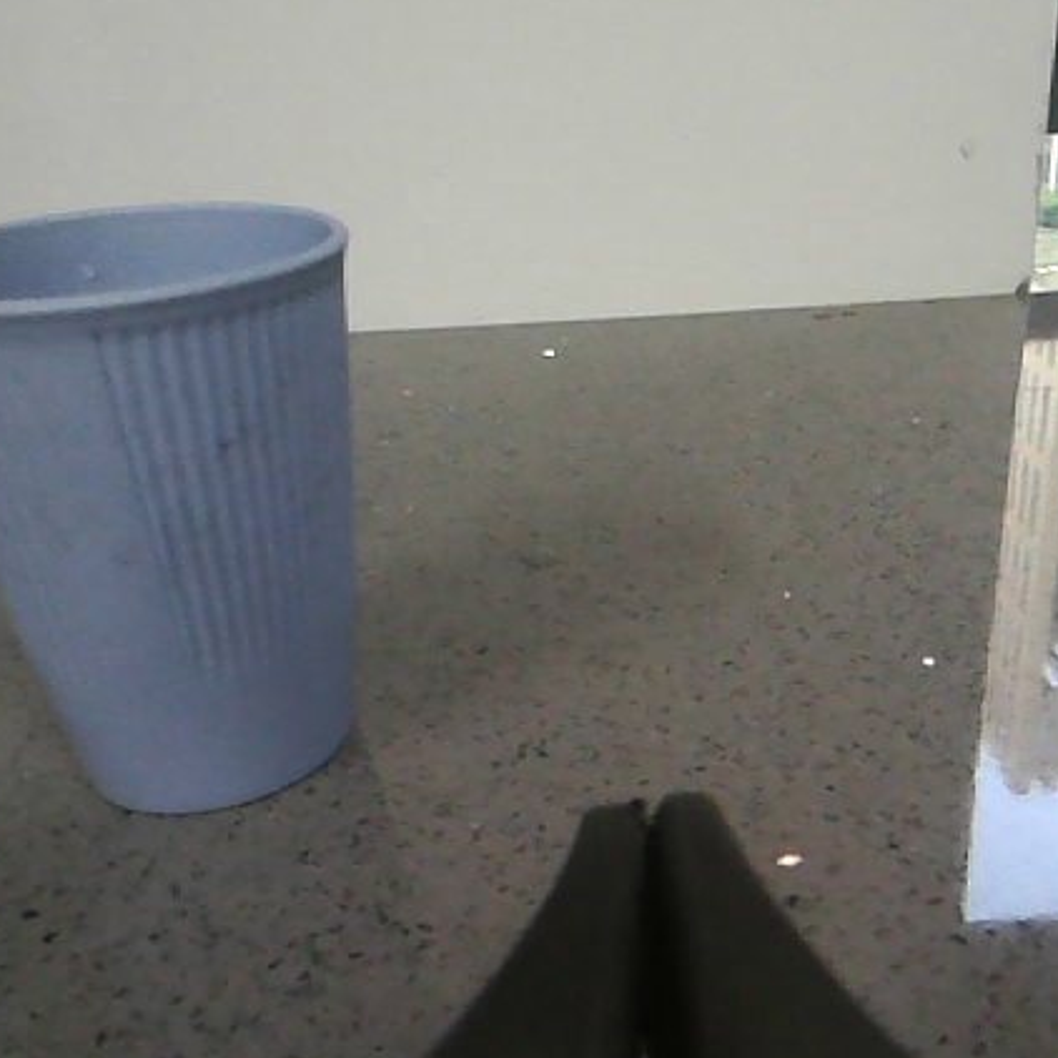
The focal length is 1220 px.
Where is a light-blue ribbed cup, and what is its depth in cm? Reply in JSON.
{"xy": [161, 497], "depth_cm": 20.8}
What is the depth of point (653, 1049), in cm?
9.8
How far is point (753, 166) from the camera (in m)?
0.541
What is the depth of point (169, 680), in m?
0.227
